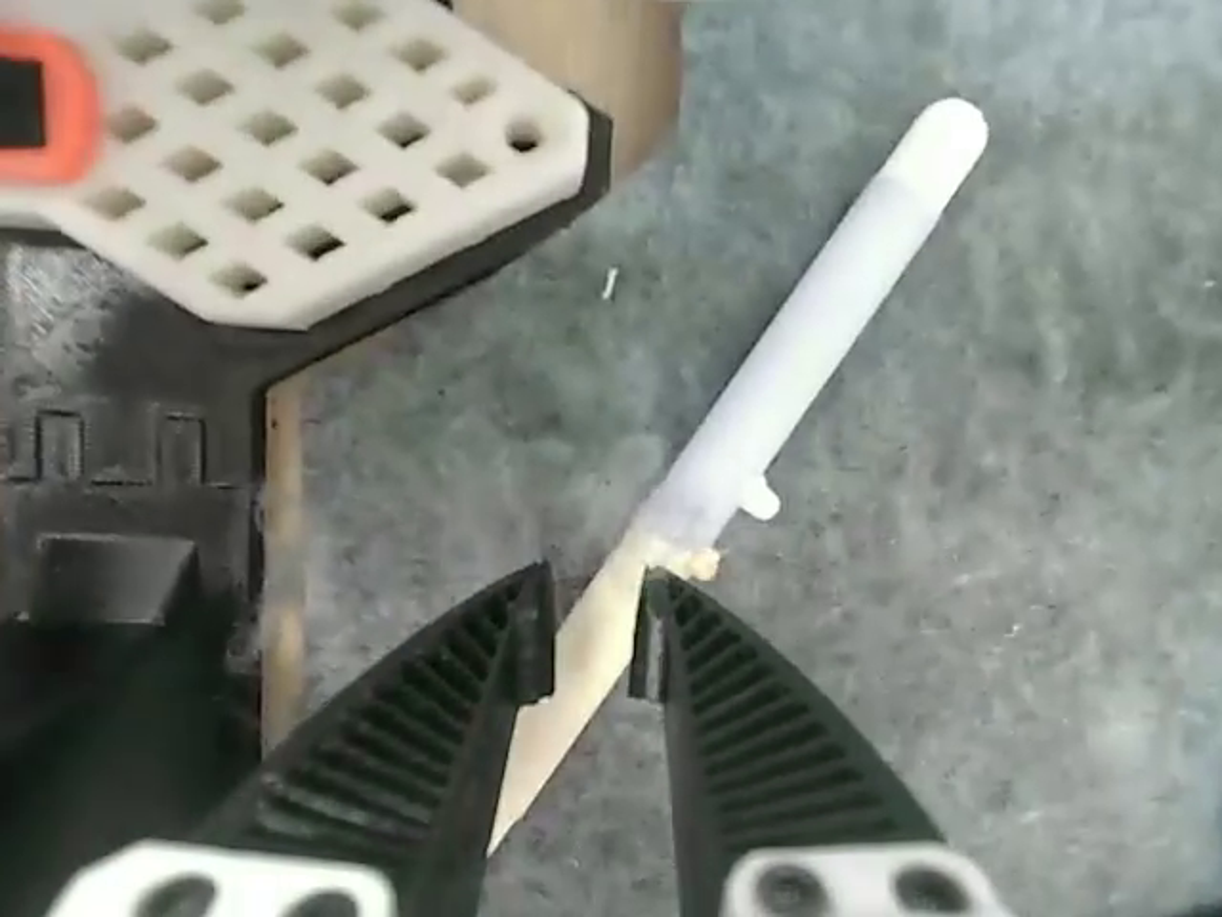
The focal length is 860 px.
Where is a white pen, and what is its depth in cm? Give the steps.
Location: (823, 325)
Edges: (685, 448), (776, 511)
Apparent size = sqrt((776 - 685)^2 + (511 - 448)^2) = 111 px
Physical size: about 1.8 cm
Depth = focal length * physical size / apparent size = 860 * 1.8 / 111 = 13.9 cm
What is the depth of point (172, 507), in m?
0.13
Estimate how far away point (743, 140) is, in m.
0.13
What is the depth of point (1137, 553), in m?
0.14
